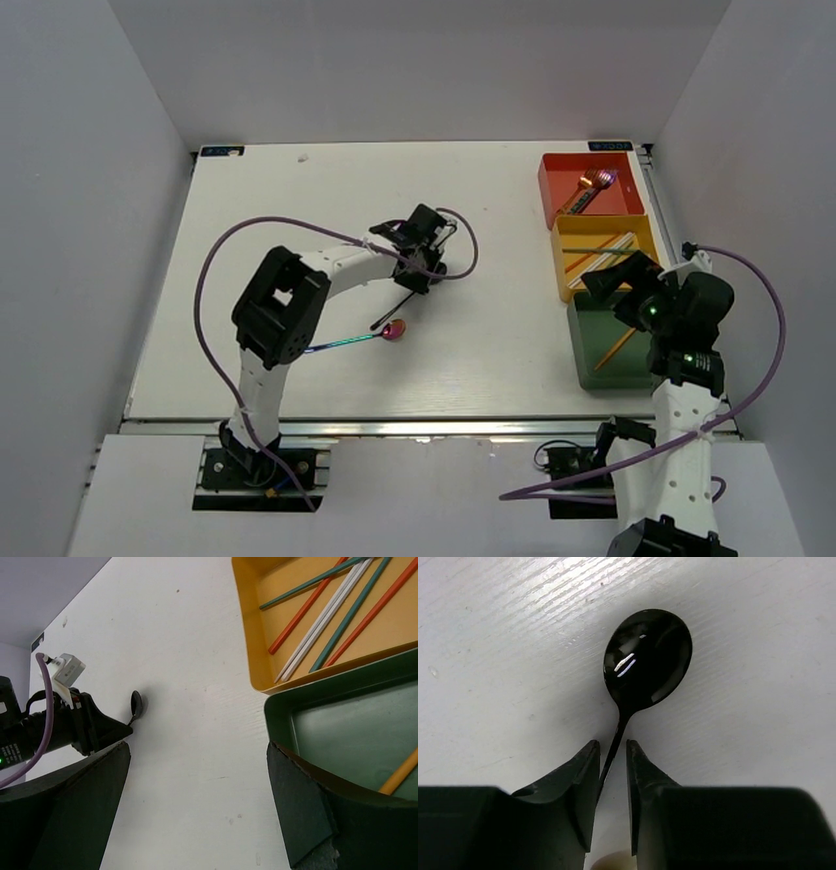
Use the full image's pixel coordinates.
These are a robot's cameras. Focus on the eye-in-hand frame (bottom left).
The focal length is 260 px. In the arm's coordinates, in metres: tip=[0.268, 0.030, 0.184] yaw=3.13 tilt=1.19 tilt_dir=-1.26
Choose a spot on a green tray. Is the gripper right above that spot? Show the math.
Green tray: pixel (287, 719)
Going straight down, the gripper lands at: (301, 756)
Offset right in the picture ≈ -0.009 m
Offset up in the picture ≈ 0.041 m
Picture right, in the arm's axes = (cos(yaw), sin(yaw)) = (cos(3.13), sin(3.13)) = (-1.000, 0.012)
Picture up, in the arm's axes = (-sin(yaw), cos(yaw)) = (-0.012, -1.000)
Move = offset right × picture right + offset up × picture up = -0.009 × (-1.000, 0.012) + 0.041 × (-0.012, -1.000) = (0.009, -0.041) m
Target = tip + move = (0.268, 0.030) + (0.009, -0.041) = (0.277, -0.011) m
Distance to move = √(0.009² + (-0.041)²) = 0.042 m
Lined up (within 0.02 m)? 0.042 ≥ 0.02, so no
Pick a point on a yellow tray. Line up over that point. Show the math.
Yellow tray: pixel (246, 622)
Going straight down, the gripper lands at: (301, 756)
Offset right in the picture ≈ -0.033 m
Offset up in the picture ≈ 0.148 m
Picture right, in the arm's axes = (cos(yaw), sin(yaw)) = (cos(3.13), sin(3.13)) = (-1.000, 0.012)
Picture up, in the arm's axes = (-sin(yaw), cos(yaw)) = (-0.012, -1.000)
Move = offset right × picture right + offset up × picture up = -0.033 × (-1.000, 0.012) + 0.148 × (-0.012, -1.000) = (0.031, -0.148) m
Target = tip + move = (0.268, 0.030) + (0.031, -0.148) = (0.299, -0.118) m
Distance to move = √(0.031² + (-0.148)²) = 0.151 m
Already lined up (within 0.02 m)? 0.151 ≥ 0.02, so no
